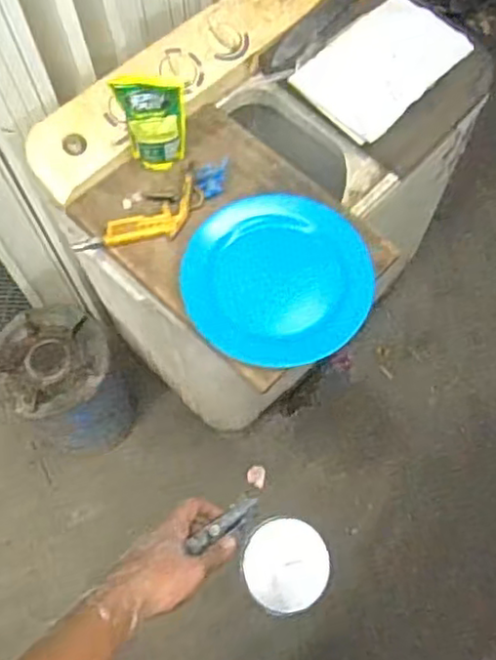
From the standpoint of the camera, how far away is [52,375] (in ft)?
4.13

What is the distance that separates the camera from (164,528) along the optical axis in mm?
653

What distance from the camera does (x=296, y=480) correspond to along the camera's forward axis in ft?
5.18

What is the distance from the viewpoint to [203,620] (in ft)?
4.74

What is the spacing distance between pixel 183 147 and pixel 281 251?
215 millimetres

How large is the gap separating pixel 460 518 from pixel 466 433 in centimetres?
19.9

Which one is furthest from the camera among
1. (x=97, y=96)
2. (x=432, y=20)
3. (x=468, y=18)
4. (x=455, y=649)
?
(x=468, y=18)

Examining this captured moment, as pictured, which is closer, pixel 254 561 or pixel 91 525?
pixel 254 561

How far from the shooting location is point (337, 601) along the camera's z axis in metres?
1.49

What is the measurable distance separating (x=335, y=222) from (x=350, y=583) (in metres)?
1.00

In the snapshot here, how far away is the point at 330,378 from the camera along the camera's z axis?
1608mm

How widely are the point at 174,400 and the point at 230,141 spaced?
748mm

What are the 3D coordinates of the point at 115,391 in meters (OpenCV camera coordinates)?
(-0.297, 0.135, 1.508)

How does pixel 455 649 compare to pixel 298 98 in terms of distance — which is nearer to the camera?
pixel 298 98

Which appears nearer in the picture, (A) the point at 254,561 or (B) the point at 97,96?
(A) the point at 254,561

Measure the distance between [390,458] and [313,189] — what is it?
88.0 centimetres

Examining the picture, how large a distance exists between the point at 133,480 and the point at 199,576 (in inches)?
37.00

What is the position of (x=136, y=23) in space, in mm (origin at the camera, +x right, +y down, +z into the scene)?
(-198, -542, 1131)

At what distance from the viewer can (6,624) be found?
4.770ft

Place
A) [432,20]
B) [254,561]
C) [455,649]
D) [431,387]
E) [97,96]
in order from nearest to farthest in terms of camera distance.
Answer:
[254,561] → [97,96] → [432,20] → [455,649] → [431,387]

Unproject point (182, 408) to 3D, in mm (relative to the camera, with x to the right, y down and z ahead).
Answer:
(-149, 177, 1522)

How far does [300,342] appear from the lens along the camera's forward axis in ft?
2.78

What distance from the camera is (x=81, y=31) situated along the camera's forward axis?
93.2 cm
